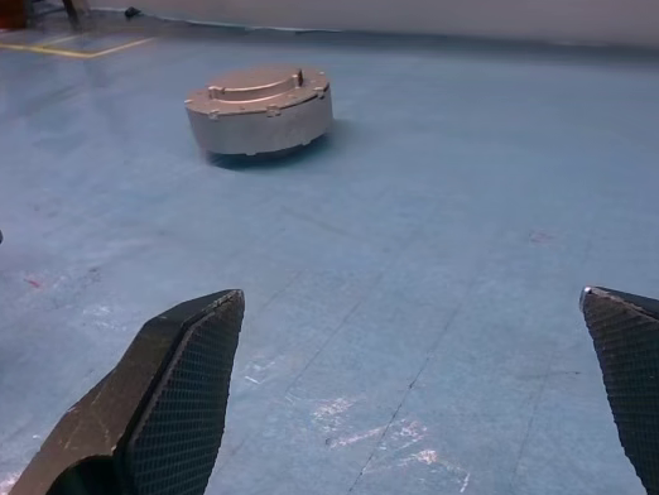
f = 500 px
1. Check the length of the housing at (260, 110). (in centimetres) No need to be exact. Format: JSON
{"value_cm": 9}
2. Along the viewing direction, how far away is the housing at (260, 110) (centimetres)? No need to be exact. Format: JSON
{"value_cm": 30}
